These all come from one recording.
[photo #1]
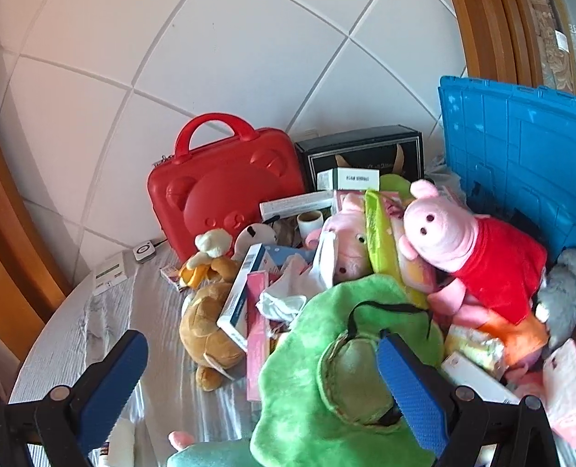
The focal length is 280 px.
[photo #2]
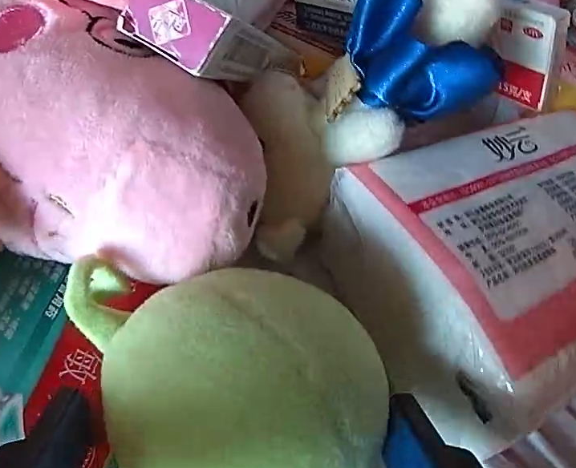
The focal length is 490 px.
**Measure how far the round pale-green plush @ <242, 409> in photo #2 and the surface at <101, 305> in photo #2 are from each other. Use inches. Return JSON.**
{"answer_in": 1.9}

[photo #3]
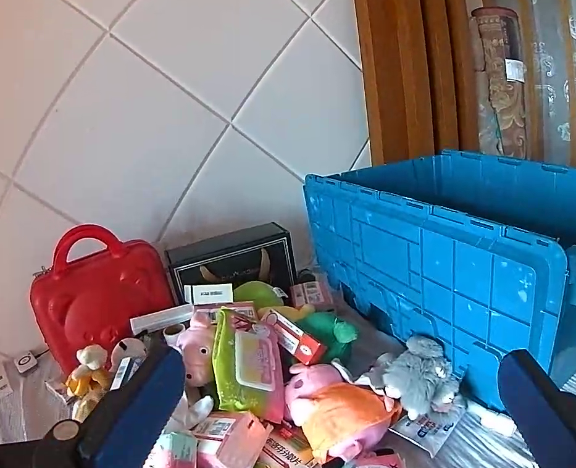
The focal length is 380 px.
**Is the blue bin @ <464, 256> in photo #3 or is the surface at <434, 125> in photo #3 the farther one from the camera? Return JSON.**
{"answer": "surface at <434, 125> in photo #3"}

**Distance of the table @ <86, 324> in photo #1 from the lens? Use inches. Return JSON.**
{"answer_in": 19.1}

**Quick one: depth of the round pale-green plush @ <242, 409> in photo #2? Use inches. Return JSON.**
{"answer_in": 3.5}

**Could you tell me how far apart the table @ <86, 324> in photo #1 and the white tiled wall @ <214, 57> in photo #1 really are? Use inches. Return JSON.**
{"answer_in": 27.8}

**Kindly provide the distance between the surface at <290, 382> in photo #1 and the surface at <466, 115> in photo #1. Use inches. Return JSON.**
{"answer_in": 20.3}

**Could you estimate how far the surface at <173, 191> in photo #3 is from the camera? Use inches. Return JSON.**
{"answer_in": 37.4}

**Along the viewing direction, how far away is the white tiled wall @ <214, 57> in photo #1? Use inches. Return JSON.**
{"answer_in": 23.3}

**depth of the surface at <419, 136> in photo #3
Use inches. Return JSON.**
{"answer_in": 45.1}

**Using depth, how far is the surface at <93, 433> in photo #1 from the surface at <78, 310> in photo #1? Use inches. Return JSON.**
{"answer_in": 26.4}

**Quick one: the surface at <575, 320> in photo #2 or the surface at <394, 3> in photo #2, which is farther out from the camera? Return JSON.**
{"answer": "surface at <394, 3> in photo #2"}

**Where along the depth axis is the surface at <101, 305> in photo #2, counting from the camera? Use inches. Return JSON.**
{"answer_in": 4.5}

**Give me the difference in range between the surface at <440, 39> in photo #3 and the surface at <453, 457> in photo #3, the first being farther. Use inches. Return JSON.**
{"answer_in": 27.3}

